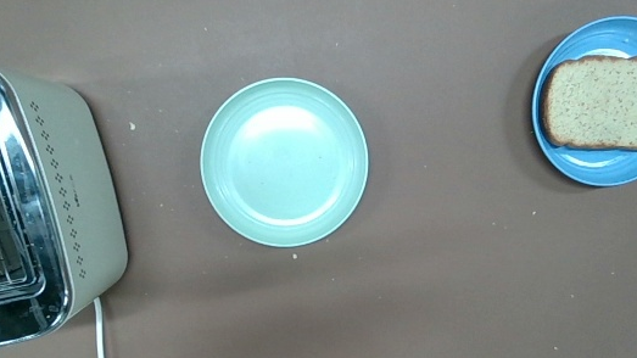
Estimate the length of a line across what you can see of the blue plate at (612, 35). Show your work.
True span ≈ 20.1 cm
Opposite edges: (609, 17), (609, 185)
Span in pixels = 185 − 17 = 168 px
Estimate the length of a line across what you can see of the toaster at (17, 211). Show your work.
True span ≈ 24.2 cm
Opposite edges: (17, 72), (17, 341)
Span in pixels = 341 − 72 = 269 px
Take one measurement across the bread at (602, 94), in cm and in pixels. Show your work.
True span ≈ 10.8 cm
Opposite edges: (602, 56), (602, 147)
Span in pixels = 147 − 56 = 91 px
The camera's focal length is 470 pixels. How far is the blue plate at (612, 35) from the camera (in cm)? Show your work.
Distance from the camera = focal length × true span ÷ span in pixels = 470 × 20.1 ÷ 168 = 56.2 cm
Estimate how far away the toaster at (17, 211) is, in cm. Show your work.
Distance from the camera = focal length × true span ÷ span in pixels = 470 × 24.2 ÷ 269 = 42.3 cm
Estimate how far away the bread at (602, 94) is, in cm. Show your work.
Distance from the camera = focal length × true span ÷ span in pixels = 470 × 10.8 ÷ 91 = 55.8 cm
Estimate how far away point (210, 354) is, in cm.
62.2
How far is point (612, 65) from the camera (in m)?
0.558
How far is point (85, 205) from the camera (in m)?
0.478
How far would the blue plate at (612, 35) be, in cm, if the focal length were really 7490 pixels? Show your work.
Distance from the camera = focal length × true span ÷ span in pixels = 7490 × 20.1 ÷ 168 = 896.1 cm
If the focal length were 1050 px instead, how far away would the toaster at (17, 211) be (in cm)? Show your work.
Distance from the camera = focal length × true span ÷ span in pixels = 1050 × 24.2 ÷ 269 = 94.5 cm
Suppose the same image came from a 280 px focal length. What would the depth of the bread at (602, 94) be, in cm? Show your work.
Distance from the camera = focal length × true span ÷ span in pixels = 280 × 10.8 ÷ 91 = 33.2 cm
